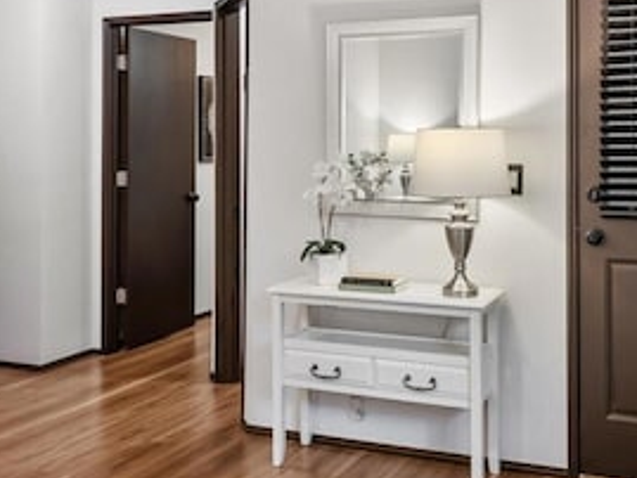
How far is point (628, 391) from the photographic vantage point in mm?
3752

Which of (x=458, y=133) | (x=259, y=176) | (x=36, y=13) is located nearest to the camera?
(x=458, y=133)

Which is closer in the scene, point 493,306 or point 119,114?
point 493,306

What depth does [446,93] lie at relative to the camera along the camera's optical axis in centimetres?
388

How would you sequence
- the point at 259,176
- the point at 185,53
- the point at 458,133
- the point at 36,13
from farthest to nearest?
the point at 185,53 → the point at 36,13 → the point at 259,176 → the point at 458,133

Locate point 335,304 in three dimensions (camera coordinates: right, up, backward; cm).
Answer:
(6, -25, -381)

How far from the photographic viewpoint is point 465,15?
3844 millimetres

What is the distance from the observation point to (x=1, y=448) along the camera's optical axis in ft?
13.3

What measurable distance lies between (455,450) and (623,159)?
1320 millimetres

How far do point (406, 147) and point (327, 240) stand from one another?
1.67 ft

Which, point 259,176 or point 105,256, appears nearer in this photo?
point 259,176

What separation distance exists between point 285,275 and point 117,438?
1019mm

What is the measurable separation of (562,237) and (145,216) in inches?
122

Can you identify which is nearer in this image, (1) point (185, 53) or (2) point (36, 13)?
(2) point (36, 13)

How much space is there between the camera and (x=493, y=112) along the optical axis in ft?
12.5

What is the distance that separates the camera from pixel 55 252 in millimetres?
5497

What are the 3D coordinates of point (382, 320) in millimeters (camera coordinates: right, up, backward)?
(264, -339, -4135)

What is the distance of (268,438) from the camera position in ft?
14.0

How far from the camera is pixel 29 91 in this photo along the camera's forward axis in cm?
539

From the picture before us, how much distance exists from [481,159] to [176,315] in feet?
11.4

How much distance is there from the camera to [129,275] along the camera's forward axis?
19.6 ft

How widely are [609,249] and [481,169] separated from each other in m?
0.60

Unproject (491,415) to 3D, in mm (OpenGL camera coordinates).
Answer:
(656, -670, -3827)
